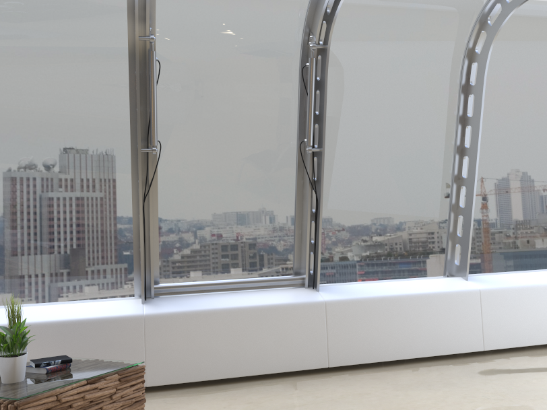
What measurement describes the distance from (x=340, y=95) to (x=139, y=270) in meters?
2.39

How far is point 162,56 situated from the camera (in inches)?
197

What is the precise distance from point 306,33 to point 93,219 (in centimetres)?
242

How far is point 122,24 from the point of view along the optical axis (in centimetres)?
481

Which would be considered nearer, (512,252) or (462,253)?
(462,253)

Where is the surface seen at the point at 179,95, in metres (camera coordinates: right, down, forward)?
(-0.80, -0.93, 5.10)

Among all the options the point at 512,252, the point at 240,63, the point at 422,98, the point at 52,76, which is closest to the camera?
the point at 52,76

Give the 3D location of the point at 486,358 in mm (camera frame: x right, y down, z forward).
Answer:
(1966, 1421, 5458)

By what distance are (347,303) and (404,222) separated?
110 cm

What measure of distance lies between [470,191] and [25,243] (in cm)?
402

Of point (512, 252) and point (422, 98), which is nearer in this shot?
point (422, 98)

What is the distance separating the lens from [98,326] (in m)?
4.79

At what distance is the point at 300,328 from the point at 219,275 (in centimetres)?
91

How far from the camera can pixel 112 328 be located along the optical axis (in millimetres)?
4815

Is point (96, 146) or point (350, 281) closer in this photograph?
point (96, 146)

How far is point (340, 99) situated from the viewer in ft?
17.8

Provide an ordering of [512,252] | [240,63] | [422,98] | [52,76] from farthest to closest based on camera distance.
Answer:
[512,252]
[422,98]
[240,63]
[52,76]

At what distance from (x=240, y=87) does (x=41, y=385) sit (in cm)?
290

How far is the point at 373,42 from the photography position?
5.33 meters

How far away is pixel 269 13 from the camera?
4968 millimetres

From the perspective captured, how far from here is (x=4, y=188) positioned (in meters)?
4.94

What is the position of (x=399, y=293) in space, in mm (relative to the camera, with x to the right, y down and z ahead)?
(1149, 813, 5422)

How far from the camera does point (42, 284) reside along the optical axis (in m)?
5.17
